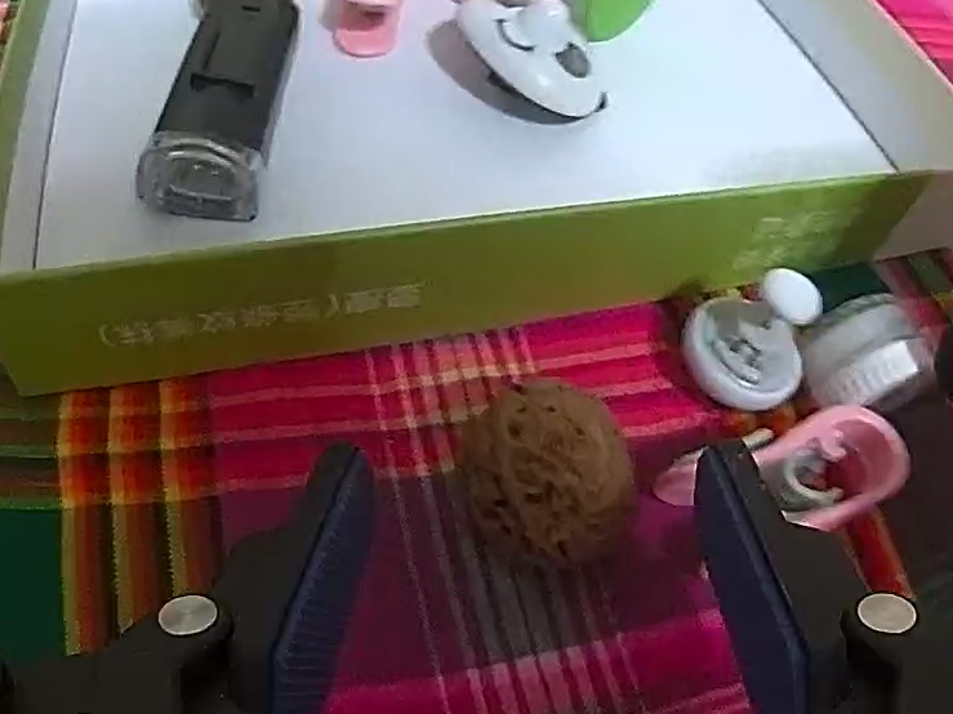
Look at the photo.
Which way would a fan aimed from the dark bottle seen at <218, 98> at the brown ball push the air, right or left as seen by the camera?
right
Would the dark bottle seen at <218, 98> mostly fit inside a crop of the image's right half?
no
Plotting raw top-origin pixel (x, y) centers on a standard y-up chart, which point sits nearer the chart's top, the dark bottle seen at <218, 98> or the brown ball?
the brown ball
